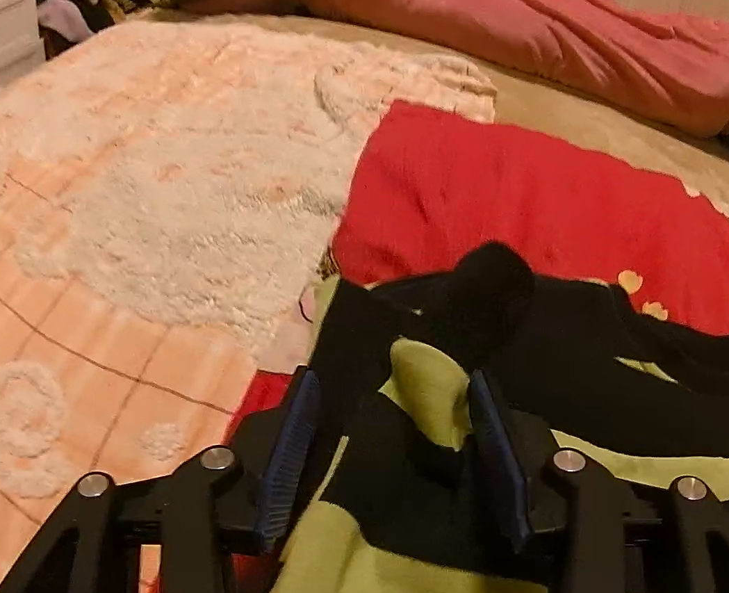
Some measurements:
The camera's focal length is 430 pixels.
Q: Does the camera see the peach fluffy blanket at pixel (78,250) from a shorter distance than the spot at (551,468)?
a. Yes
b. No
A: b.
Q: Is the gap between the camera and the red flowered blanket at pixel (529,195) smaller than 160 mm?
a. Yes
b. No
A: b.
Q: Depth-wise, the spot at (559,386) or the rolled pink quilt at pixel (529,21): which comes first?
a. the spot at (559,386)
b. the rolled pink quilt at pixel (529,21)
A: a.
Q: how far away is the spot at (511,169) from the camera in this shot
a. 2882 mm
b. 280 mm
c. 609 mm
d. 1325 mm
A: b.
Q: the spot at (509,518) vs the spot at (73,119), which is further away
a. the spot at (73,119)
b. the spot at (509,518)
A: a.
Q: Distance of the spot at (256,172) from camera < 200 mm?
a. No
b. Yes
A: a.
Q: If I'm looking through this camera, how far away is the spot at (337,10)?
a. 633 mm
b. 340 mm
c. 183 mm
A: a.
